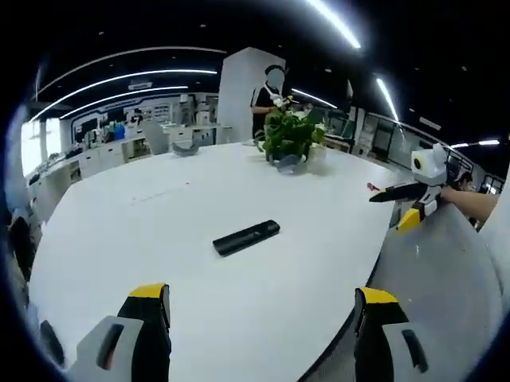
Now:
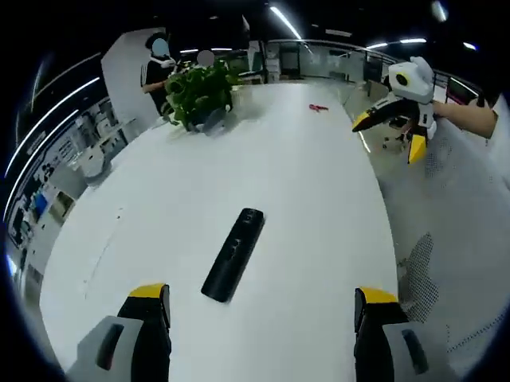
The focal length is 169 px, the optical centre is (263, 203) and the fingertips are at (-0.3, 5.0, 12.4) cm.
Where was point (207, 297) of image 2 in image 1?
[214, 247]
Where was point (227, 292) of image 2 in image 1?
[228, 251]
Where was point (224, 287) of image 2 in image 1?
[228, 249]
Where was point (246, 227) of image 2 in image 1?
[266, 229]
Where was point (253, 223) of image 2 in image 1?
[270, 228]
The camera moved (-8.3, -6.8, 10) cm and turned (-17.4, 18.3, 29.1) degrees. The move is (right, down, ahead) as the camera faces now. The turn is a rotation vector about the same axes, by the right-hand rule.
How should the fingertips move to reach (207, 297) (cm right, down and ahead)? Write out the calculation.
Same point in image 1: (214, 247)
Lens distortion: too large to triangulate
Depth: about 20.0 cm
Right of the camera: about -7.8 cm
Down from the camera: about 13.1 cm
From the fingertips = (right, down, depth) - fingertips = (-7.8, 13.1, 20.0) - (-0.3, 5.0, 12.4) = (-7.5, 8.1, 7.6) cm
Between the fingers? no
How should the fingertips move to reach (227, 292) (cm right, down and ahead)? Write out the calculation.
Same point in image 1: (228, 251)
Lens distortion: too large to triangulate
Depth: about 19.8 cm
Right of the camera: about -4.8 cm
Down from the camera: about 11.9 cm
From the fingertips = (right, down, depth) - fingertips = (-4.8, 11.9, 19.8) - (-0.3, 5.0, 12.4) = (-4.5, 6.9, 7.4) cm
Between the fingers? no
